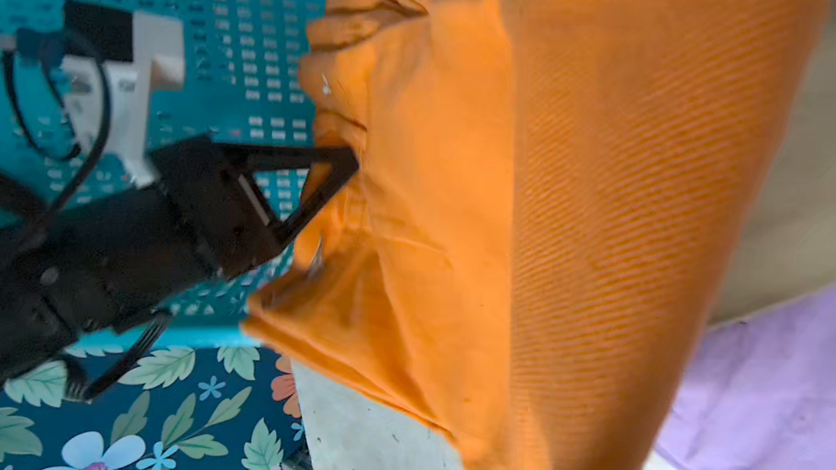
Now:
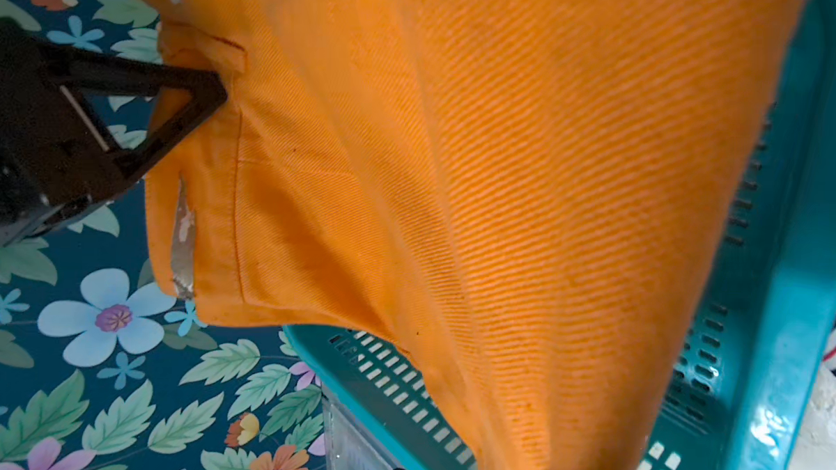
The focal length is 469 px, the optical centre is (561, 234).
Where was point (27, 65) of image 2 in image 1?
moved
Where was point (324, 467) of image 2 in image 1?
out of view
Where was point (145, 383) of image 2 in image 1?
out of view
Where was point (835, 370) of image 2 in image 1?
hidden
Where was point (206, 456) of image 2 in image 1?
out of view
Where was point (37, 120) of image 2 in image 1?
moved
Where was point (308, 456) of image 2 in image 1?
out of view
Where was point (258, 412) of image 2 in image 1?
out of view
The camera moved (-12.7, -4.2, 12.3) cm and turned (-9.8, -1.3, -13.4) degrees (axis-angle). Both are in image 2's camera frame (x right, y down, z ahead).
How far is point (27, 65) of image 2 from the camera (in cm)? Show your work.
Same point in image 1: it moved, so can't triangulate
Depth by eye ≈ 16.4 cm
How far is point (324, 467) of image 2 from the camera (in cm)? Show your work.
Same point in image 1: out of view, so can't triangulate
Depth by eye ≈ 65.5 cm
